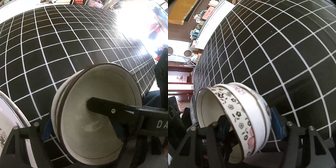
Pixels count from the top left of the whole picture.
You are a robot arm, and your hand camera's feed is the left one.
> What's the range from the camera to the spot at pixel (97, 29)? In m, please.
0.212 meters
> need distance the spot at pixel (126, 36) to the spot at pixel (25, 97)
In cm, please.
42.6 centimeters
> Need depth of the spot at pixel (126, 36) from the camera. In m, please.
0.284 meters
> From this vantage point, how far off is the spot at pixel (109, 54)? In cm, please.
19.0 centimeters
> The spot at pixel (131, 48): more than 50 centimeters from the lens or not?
no
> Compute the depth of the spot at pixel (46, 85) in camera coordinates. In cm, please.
11.9 centimeters
